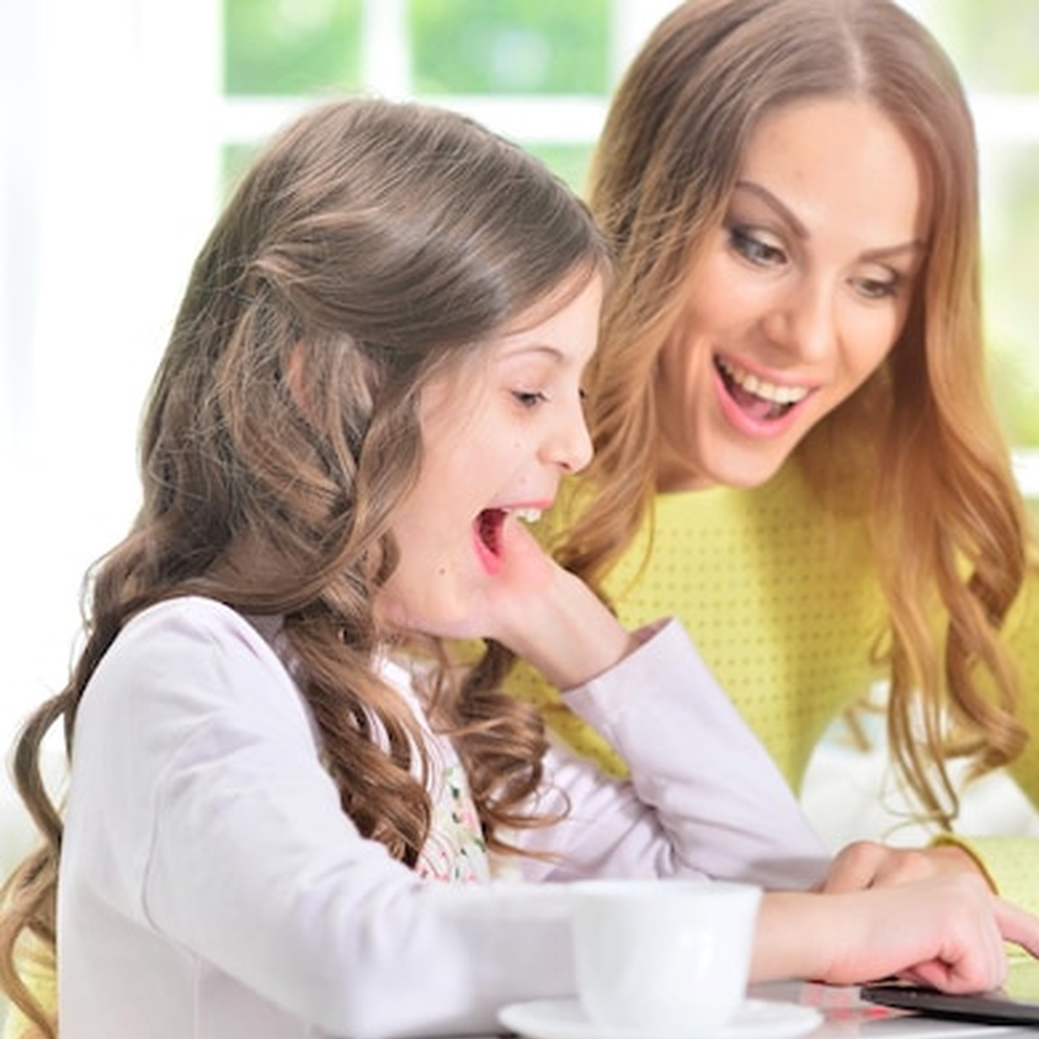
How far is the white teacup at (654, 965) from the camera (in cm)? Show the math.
Edge pixels: (573, 956), (752, 956)
True size ~ 8.6 cm
Size in the image = 752 - 573 = 179 px
Focal length ~ 4240 px
Depth = focal length * true size / size in the image = 4240 * 8.6 / 179 = 203.7 cm
